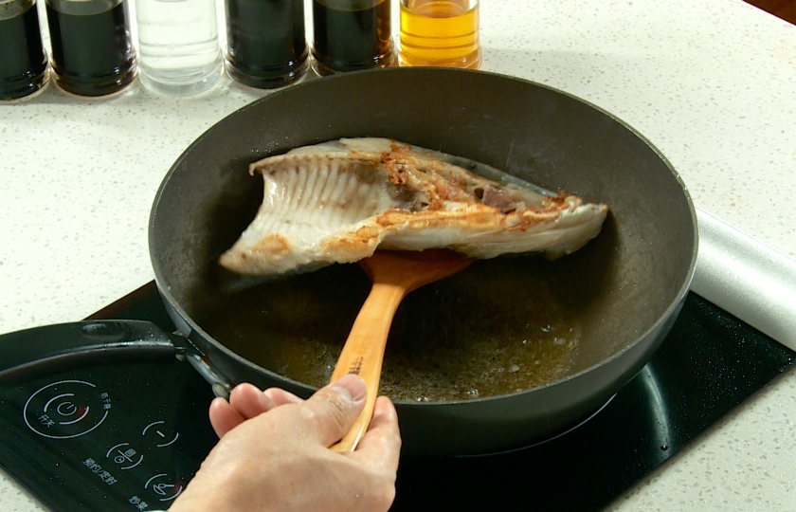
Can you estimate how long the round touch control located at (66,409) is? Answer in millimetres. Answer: ~46 mm.
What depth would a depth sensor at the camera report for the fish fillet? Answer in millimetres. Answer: ~799 mm.
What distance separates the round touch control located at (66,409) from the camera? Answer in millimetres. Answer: ~718 mm.
